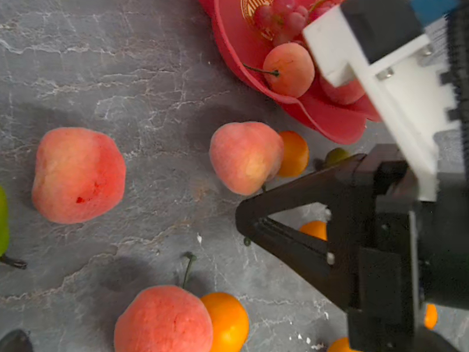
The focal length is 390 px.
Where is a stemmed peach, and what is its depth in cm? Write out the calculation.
Location: (289, 69)
Endpoints: (269, 52), (309, 87)
Size in the image = √((309 − 269)² + (87 − 52)²) = 53 px
True size ≈ 4.0 cm
Distance = focal length × true size / size in the image = 390 × 4.0 / 53 = 29.4 cm
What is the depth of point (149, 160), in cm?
23.5
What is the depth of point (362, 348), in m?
0.16
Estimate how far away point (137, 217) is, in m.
0.22
